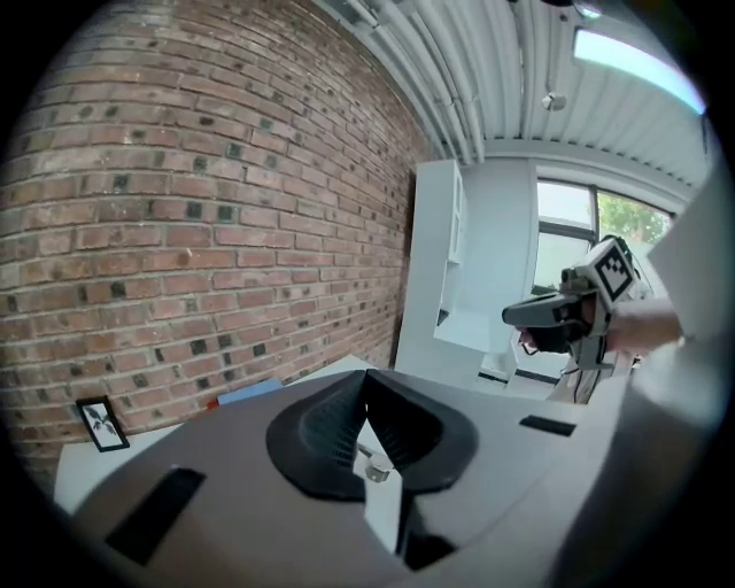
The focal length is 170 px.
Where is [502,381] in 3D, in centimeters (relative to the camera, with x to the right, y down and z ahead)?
(85.2, 57.9, 84.5)

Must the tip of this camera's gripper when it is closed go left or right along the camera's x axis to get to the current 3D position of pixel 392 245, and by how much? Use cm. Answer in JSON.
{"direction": "right", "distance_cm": 14.9}

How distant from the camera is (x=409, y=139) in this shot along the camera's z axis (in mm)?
985

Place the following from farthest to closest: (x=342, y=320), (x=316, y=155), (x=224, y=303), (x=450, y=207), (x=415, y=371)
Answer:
(x=415, y=371), (x=450, y=207), (x=342, y=320), (x=316, y=155), (x=224, y=303)

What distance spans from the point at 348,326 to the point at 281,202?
61.4 centimetres

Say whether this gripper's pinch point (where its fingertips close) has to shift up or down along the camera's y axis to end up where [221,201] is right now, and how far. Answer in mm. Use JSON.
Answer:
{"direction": "up", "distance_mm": 279}

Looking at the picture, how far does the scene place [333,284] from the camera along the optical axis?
0.714m

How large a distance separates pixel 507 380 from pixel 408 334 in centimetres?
72.5

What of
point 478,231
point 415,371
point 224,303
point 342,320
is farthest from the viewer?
point 478,231

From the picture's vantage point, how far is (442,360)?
1.054m

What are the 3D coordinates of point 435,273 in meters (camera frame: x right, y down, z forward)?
(0.433, -0.100, 1.035)

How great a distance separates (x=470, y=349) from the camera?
0.945m

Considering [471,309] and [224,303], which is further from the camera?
[471,309]

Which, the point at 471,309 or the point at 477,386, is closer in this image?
the point at 477,386

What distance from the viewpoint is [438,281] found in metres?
1.033

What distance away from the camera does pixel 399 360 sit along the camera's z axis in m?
1.253

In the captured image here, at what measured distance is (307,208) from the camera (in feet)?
1.788

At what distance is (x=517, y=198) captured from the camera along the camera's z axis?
152.1cm

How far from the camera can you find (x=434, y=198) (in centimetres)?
97.4

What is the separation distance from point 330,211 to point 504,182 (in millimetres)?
2268

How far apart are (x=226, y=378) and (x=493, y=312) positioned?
247.2cm

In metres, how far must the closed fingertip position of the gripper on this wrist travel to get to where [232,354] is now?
0.534

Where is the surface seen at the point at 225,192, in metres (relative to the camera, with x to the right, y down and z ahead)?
(-0.363, -0.251, 0.336)

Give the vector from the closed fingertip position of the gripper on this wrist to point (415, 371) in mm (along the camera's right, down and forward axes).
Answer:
(350, 550, 1069)

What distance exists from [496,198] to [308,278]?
7.589 feet

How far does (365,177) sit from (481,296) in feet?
6.398
